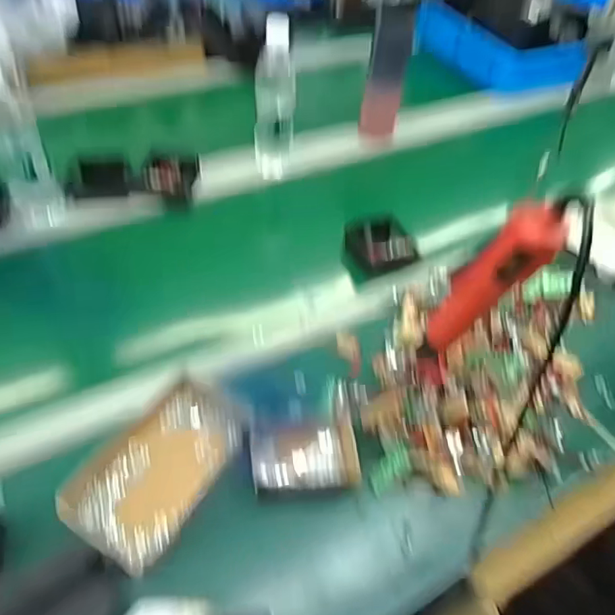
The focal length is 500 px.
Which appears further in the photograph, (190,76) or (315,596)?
(190,76)

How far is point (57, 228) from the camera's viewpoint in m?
0.763

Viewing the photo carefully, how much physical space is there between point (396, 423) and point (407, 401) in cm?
2.7

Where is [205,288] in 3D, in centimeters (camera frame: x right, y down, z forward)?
(-19.8, -3.7, 96.6)

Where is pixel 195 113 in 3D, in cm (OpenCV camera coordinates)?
(-25.9, -44.7, 114.3)

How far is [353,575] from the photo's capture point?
475 millimetres

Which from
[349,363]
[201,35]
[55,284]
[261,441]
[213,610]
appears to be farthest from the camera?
[201,35]

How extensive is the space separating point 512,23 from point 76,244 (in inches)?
40.31

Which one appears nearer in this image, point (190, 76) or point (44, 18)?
point (44, 18)

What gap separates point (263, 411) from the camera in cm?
55.3

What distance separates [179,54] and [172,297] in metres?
0.542

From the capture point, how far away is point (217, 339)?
1025mm

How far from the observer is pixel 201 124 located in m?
1.160

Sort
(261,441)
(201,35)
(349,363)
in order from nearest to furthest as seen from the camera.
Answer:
(261,441) < (349,363) < (201,35)

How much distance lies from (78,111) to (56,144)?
3.13 inches

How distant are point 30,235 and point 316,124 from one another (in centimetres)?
82.5

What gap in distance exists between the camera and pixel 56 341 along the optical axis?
878 mm

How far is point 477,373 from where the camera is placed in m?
0.543

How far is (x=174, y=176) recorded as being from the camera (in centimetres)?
81.8

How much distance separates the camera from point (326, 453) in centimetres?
53.2

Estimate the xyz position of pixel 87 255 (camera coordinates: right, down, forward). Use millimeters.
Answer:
(-363, -85, 819)

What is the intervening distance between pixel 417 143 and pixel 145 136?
23.44 inches

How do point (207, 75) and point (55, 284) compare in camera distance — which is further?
point (207, 75)
